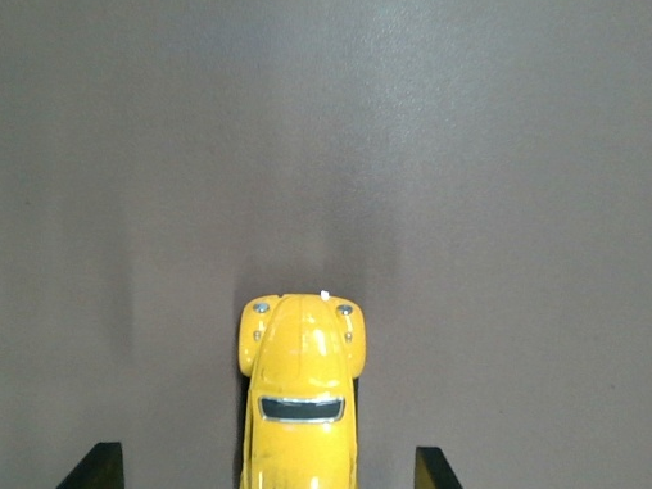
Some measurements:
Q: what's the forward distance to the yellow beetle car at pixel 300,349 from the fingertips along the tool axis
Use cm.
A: 1.0 cm
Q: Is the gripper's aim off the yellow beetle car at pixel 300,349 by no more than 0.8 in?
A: no
